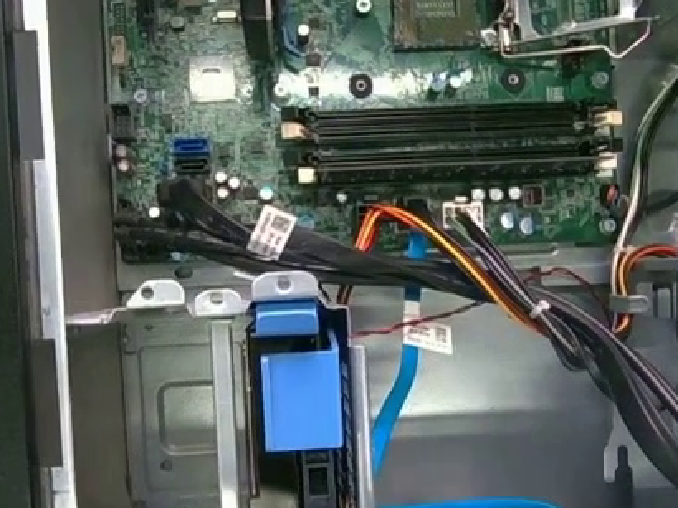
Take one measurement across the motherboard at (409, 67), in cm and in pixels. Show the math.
Physical size ≈ 24.5 cm
Edges: (108, 67), (611, 67)
Size in the image = 611 - 108 = 503 px
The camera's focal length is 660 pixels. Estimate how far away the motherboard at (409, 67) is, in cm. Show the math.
Depth = focal length * physical size / size in the image = 660 * 24.5 / 503 = 32.1 cm
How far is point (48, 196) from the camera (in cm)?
16.3
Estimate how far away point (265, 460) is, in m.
0.180
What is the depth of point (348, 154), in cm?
31.0
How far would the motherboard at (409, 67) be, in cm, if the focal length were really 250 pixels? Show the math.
Depth = focal length * physical size / size in the image = 250 * 24.5 / 503 = 12.2 cm
